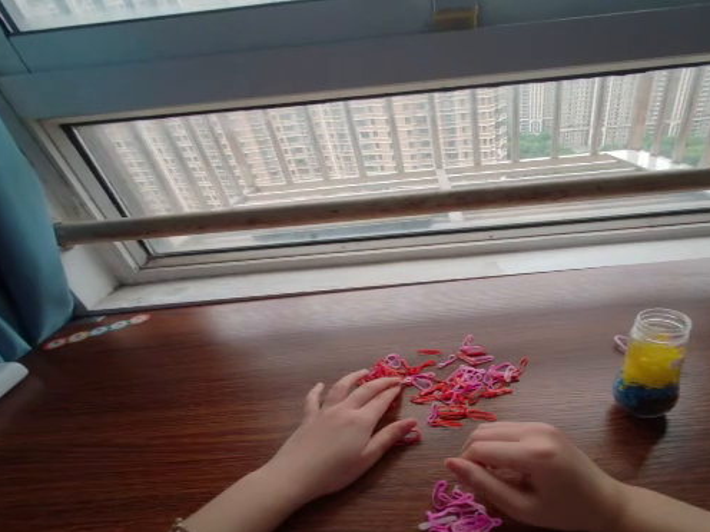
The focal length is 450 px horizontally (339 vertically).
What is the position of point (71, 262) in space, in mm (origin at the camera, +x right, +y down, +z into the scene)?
(-407, -3, 711)

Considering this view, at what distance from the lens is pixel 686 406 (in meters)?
0.331

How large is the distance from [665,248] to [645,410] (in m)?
0.450

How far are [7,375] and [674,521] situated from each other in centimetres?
67.6

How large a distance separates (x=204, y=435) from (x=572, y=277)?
0.536 metres

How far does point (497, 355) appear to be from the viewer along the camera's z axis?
44.1 centimetres

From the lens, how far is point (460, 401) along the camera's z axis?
0.386 m

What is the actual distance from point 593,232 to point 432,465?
1.904 feet

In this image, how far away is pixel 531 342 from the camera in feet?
1.489

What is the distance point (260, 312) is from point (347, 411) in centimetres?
32.7

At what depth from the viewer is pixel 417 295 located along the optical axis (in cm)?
64.0

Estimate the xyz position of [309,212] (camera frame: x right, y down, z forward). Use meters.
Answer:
(-0.056, -0.090, 0.603)

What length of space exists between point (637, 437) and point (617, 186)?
1.308 ft

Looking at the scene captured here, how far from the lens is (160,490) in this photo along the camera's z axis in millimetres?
362

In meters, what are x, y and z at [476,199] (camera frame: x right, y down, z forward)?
(0.157, -0.111, 0.562)

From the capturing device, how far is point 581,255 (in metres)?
0.664

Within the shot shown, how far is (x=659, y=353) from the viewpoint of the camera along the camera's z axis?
0.940 ft

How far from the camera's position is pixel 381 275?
0.692m
